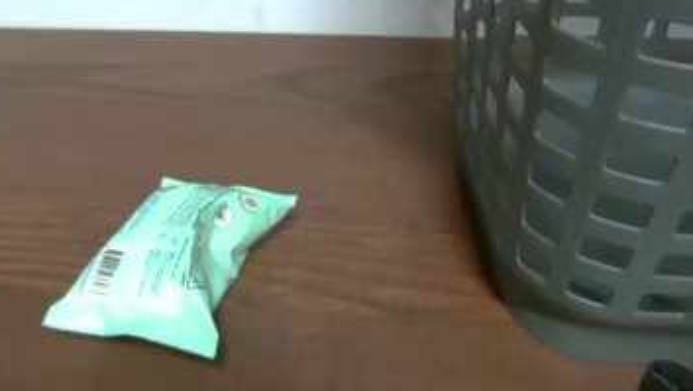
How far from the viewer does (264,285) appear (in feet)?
1.122

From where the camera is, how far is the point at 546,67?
23.9 cm

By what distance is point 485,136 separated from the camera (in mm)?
340

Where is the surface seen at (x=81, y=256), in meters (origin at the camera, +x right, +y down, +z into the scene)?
(-0.150, 0.035, 0.347)

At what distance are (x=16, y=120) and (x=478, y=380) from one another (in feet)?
1.230

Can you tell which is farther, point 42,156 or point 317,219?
point 42,156

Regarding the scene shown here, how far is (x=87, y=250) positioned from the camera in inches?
13.85

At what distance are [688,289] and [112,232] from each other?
289 mm

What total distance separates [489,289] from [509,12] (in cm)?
15.0

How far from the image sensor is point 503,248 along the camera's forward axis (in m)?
0.308

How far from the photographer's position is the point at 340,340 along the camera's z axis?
316 millimetres

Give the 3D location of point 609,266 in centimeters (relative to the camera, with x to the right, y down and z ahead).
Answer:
(10.2, 2.8, 26.6)

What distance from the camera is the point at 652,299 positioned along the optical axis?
28.9cm

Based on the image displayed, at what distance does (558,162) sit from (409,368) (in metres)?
0.121

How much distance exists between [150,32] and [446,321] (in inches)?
16.69

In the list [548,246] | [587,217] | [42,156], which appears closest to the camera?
[587,217]

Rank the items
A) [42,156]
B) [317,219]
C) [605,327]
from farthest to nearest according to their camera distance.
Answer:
[42,156] > [317,219] > [605,327]

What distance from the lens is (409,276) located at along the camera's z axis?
0.357 metres

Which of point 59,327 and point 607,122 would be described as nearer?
point 607,122

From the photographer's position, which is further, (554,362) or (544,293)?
(554,362)

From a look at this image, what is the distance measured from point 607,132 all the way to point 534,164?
0.149 feet

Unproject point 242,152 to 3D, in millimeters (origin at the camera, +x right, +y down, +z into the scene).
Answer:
(-74, -30, 443)

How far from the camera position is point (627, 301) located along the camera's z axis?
0.901ft
